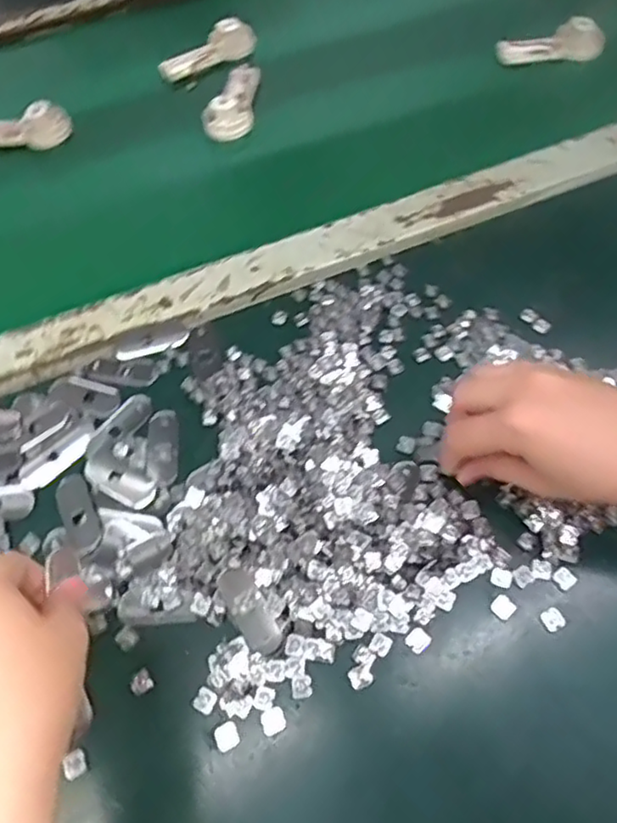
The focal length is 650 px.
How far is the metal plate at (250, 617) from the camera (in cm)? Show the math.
Edges: (227, 570), (272, 654)
True size ≈ 5.1 cm
Size in pixels = √((272 - 227)² + (654 - 570)²) = 95 px
Depth = focal length · true size / size in pixels = 650 · 5.1 / 95 = 34.9 cm
